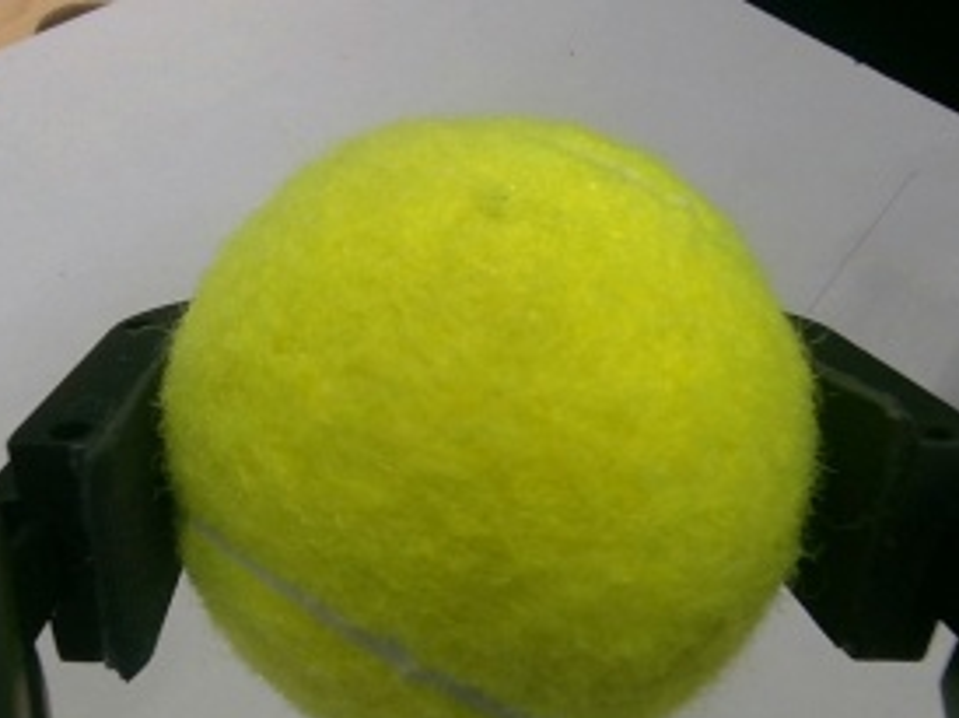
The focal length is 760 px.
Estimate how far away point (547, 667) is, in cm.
6.9
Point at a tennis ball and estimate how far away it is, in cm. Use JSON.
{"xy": [488, 394], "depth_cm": 6.6}
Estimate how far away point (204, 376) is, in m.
0.077
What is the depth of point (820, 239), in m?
0.303
